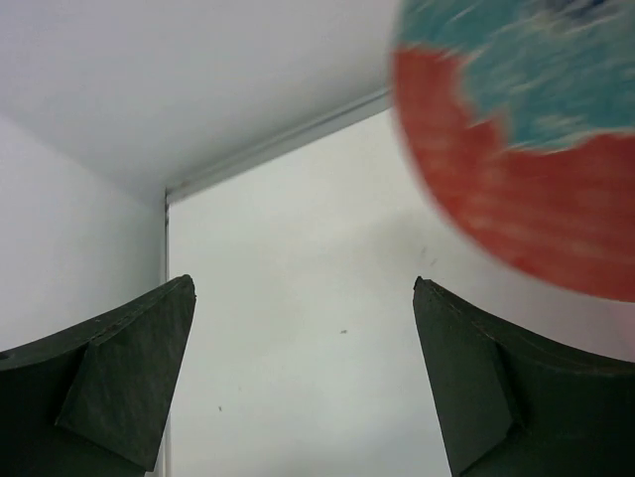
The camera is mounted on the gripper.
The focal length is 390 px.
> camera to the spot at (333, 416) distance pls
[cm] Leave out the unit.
39.5
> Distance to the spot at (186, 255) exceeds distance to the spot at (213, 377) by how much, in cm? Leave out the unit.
9.3
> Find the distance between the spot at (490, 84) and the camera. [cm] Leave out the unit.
21.4
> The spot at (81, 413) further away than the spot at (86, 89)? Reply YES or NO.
NO
